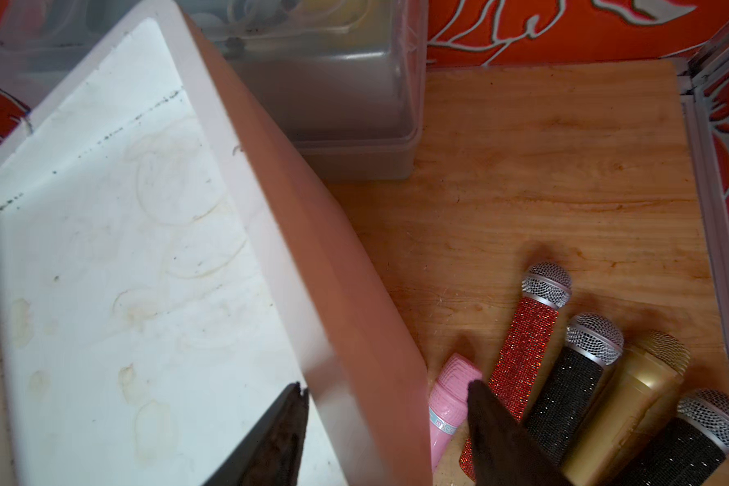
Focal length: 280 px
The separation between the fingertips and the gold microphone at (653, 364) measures 331 mm.
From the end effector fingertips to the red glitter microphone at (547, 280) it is 278 mm.
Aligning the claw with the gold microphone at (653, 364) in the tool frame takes 268 mm right and 139 mm down.
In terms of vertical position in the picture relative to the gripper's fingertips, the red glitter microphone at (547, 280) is further up.
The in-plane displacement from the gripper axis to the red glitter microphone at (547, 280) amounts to 178 mm right and 86 mm down.
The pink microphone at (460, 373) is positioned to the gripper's right.
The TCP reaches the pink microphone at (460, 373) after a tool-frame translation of 81 mm right, 171 mm down and 151 mm forward.
